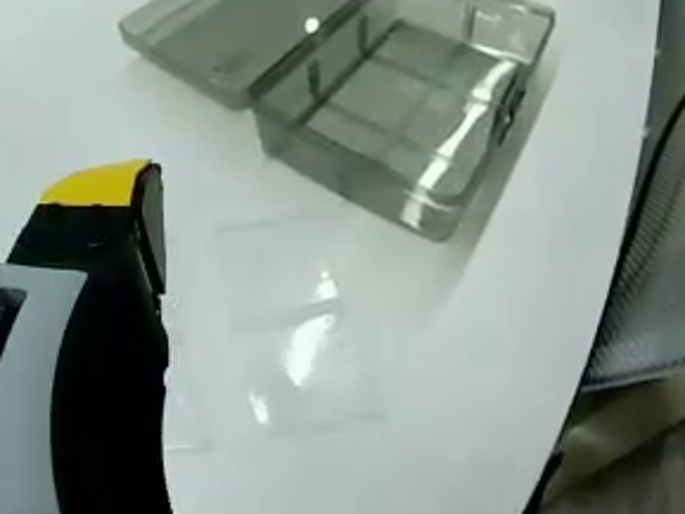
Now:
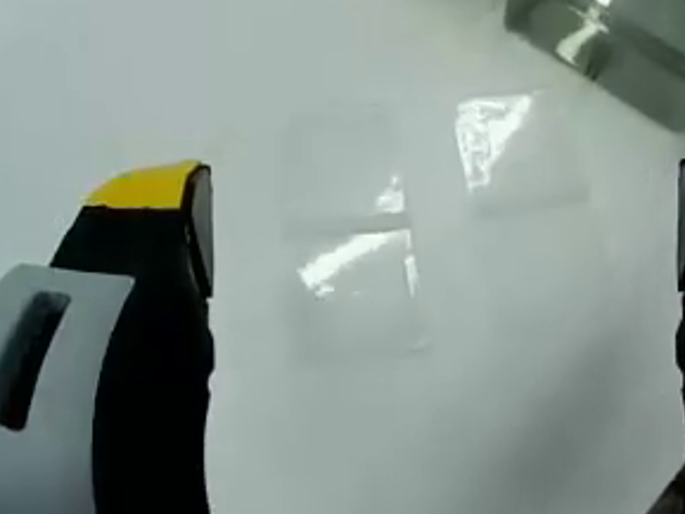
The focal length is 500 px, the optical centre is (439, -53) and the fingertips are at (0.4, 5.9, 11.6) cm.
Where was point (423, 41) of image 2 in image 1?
[190, 172]
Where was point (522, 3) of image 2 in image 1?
[275, 132]
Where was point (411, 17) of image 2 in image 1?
[180, 150]
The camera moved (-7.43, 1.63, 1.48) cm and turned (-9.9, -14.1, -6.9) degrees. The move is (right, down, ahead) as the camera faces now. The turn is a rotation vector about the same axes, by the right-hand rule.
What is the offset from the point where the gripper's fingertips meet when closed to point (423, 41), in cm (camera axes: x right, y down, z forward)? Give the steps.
Same point in image 1: (190, 172)
Lens distortion: too large to triangulate
Estimated depth ≈ 24.7 cm
Right of the camera = (x - centre x) × depth / focal length = (423 - 439) × 24.7 / 500 = -0.8 cm
Down from the camera = (y - centre y) × depth / focal length = (41 - (-53)) × 24.7 / 500 = 4.6 cm
Offset = (right, down, depth) - fingertips = (-0.8, 4.6, 24.7) - (0.4, 5.9, 11.6) = (-1.2, -1.3, 13.1) cm
Between the fingers? no
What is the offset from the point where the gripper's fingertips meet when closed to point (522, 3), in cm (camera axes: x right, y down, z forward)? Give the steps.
Same point in image 1: (275, 132)
Lens distortion: too large to triangulate
Estimated depth ≈ 23.7 cm
Right of the camera = (x - centre x) × depth / focal length = (522 - 439) × 23.7 / 500 = 3.9 cm
Down from the camera = (y - centre y) × depth / focal length = (3 - (-53)) × 23.7 / 500 = 2.7 cm
Offset = (right, down, depth) - fingertips = (3.9, 2.7, 23.7) - (0.4, 5.9, 11.6) = (3.5, -3.2, 12.1) cm
Between the fingers? no
